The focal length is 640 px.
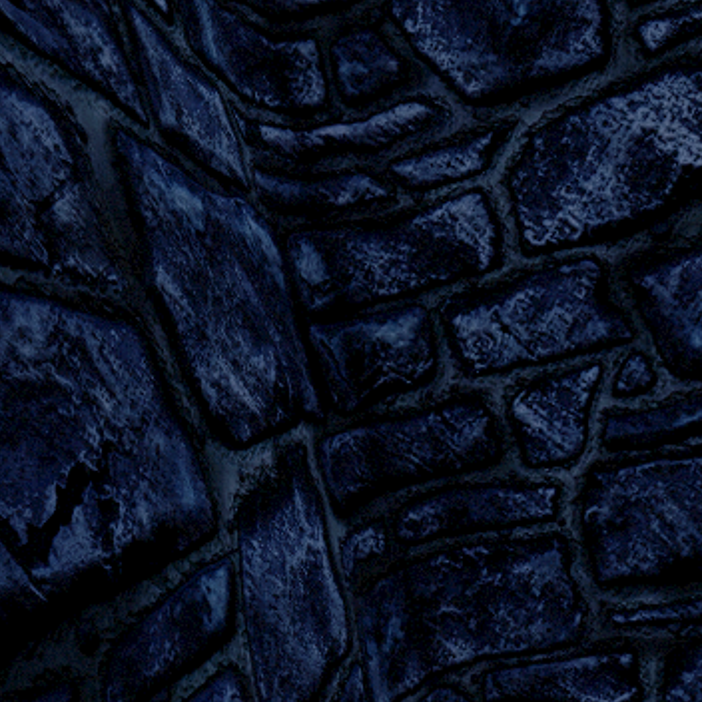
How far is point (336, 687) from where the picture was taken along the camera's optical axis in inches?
76.4

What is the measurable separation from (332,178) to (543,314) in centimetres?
109

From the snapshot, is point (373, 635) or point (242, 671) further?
point (373, 635)

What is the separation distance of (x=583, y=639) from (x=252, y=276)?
82.9 inches

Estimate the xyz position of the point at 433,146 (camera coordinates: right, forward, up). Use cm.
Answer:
(36, 290, 85)

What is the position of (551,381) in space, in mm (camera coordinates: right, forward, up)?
(865, 2753, -146)

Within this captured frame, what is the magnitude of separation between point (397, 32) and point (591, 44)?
80cm

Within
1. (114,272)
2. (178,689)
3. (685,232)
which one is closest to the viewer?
(178,689)

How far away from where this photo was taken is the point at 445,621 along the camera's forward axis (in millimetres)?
2761

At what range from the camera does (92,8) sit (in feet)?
5.48

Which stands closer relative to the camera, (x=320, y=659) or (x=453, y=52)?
(x=320, y=659)

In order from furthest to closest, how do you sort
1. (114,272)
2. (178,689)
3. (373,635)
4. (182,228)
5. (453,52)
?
(453,52) > (373,635) > (182,228) > (114,272) > (178,689)

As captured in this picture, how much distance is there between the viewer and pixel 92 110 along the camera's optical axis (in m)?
1.53

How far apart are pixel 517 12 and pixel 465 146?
54cm

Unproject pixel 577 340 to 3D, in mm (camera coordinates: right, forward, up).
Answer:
(962, 2735, 32)

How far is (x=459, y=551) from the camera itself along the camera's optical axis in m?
2.81

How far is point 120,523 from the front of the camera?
1.17 m

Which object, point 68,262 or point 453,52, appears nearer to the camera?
point 68,262

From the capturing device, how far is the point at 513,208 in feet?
9.23

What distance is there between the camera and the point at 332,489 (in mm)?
2450

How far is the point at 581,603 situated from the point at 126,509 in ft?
7.34

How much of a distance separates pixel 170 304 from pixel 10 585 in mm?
849

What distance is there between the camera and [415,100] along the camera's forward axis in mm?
2924
